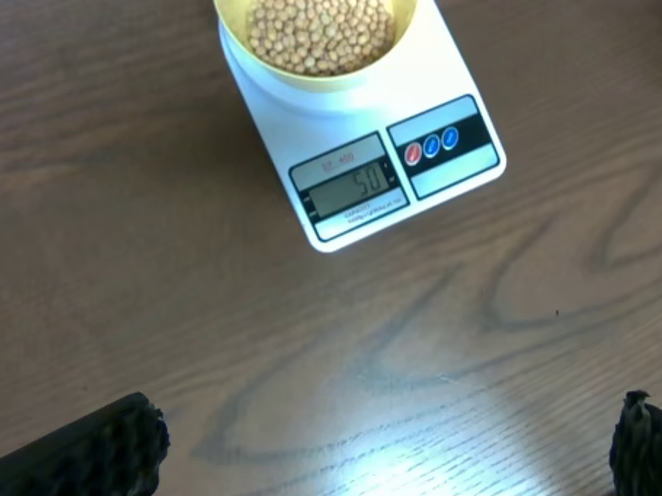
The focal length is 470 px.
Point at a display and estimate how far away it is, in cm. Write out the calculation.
Pixel: (358, 184)
Edge pixels: (315, 204), (384, 174)
Apparent size = √((384 - 315)² + (204 - 174)²) = 75 px
Actual size ≈ 5.2 cm
Depth = focal length × actual size / apparent size = 470 × 5.2 / 75 = 32.6 cm
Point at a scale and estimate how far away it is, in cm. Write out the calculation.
Pixel: (384, 146)
Edge pixels: (265, 143), (460, 55)
Apparent size = √((460 - 265)² + (143 - 55)²) = 214 px
Actual size ≈ 15.0 cm
Depth = focal length × actual size / apparent size = 470 × 15.0 / 214 = 32.9 cm
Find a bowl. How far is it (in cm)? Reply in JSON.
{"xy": [342, 82], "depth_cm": 27.7}
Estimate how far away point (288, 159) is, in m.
0.32
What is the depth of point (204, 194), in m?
0.33
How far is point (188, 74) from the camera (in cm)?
33.7
